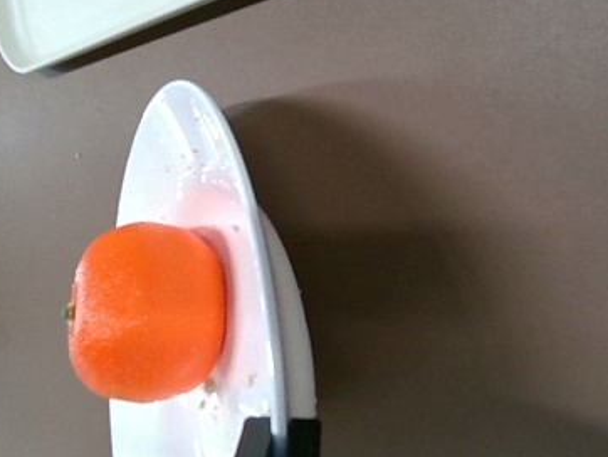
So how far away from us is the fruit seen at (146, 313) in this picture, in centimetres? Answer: The fruit seen at (146, 313) sits about 21.4 centimetres away.
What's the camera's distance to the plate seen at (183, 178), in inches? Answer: 9.8 inches or so.
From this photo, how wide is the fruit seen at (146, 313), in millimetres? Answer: Around 55 millimetres across.
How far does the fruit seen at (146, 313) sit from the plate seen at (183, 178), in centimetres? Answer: ~5.8 centimetres
